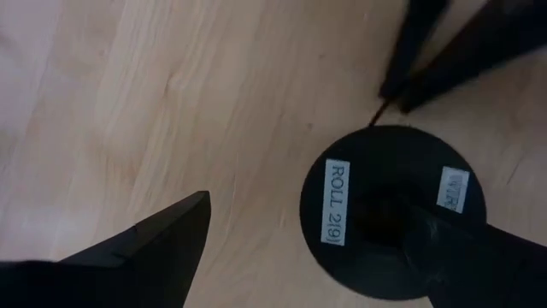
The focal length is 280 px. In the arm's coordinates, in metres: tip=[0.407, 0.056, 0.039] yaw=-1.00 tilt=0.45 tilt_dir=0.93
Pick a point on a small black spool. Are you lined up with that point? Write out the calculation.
Small black spool: pixel (397, 157)
Spot straight below the gripper: (306, 197)
Offset right in the picture ≈ 0.038 m
Offset up in the picture ≈ 0.018 m
Picture right, in the arm's axes = (cos(yaw), sin(yaw)) = (cos(-1.00), sin(-1.00)) = (0.540, -0.841)
Picture up, in the arm's axes = (-sin(yaw), cos(yaw)) = (0.841, 0.540)
Move = offset right × picture right + offset up × picture up = 0.038 × (0.540, -0.841) + 0.018 × (0.841, 0.540) = (0.036, -0.022) m
Target = tip + move = (0.407, 0.056) + (0.036, -0.022) = (0.443, 0.034) m
Distance to move = √(0.036² + (-0.022)²) = 0.042 m
Lined up (within 0.02 m)? 0.042 ≥ 0.02, so no
